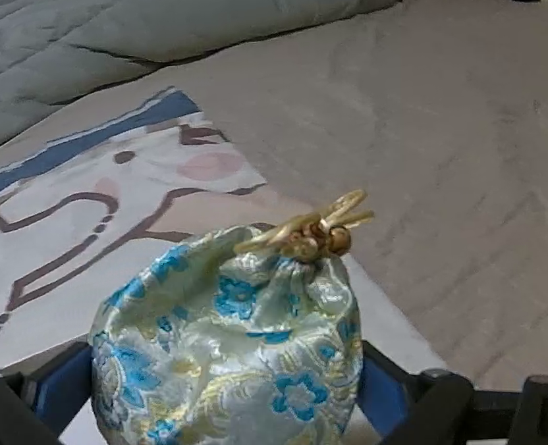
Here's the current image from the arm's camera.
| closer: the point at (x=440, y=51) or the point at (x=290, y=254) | point at (x=290, y=254) |
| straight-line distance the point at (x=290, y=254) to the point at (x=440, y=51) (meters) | 0.642 |
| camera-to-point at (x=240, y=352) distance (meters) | 0.112 |
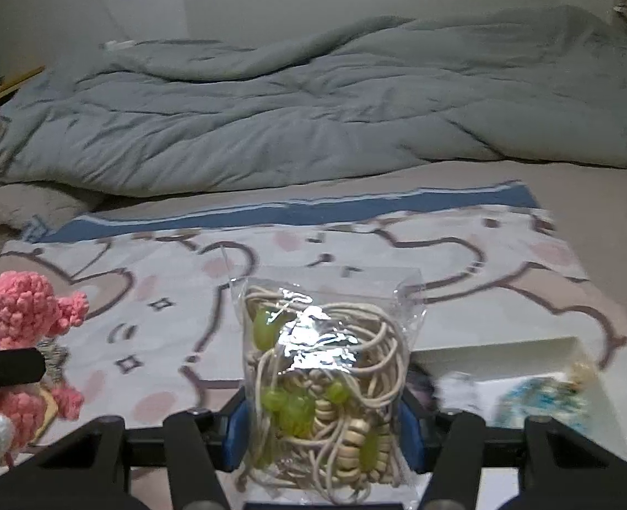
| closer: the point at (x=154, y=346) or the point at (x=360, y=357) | point at (x=360, y=357) |
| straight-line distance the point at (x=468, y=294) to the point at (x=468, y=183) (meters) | 0.305 |
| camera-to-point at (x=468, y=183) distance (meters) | 0.685 |
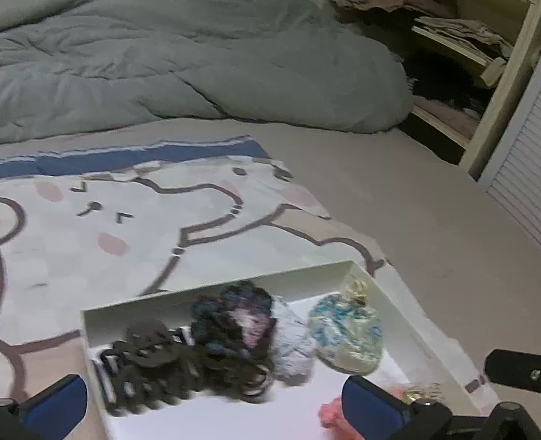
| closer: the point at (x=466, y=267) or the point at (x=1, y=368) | point at (x=1, y=368) |
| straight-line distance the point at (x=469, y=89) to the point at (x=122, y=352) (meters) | 1.376 |
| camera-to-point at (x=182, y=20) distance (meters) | 0.920 |
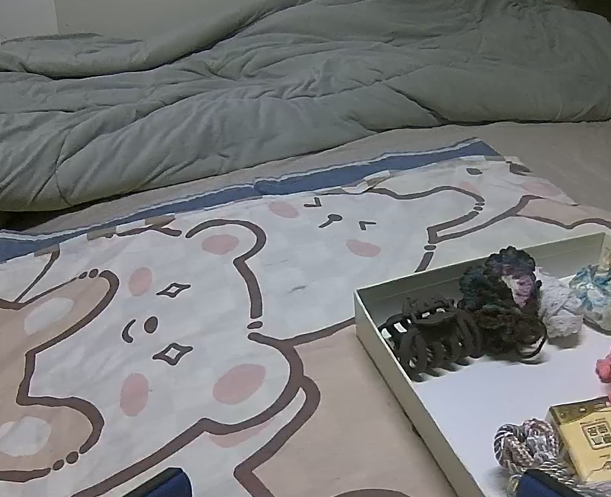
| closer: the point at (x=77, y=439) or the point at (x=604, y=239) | point at (x=77, y=439) |
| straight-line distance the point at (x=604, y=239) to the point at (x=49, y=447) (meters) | 0.601 |
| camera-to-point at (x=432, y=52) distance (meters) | 1.007 |
